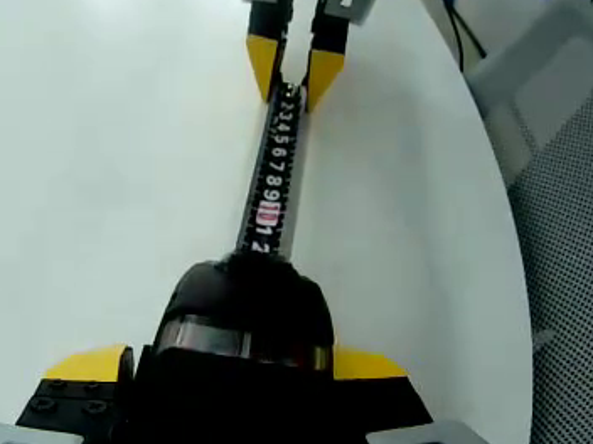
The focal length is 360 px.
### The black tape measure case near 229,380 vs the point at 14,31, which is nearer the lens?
The black tape measure case near 229,380.

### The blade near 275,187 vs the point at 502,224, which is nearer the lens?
The blade near 275,187.

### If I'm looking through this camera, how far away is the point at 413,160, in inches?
9.3 inches.

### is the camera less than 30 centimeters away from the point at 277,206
Yes.

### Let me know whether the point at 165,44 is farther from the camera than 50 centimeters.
No.

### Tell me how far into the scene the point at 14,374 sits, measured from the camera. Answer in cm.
11.6 centimeters.

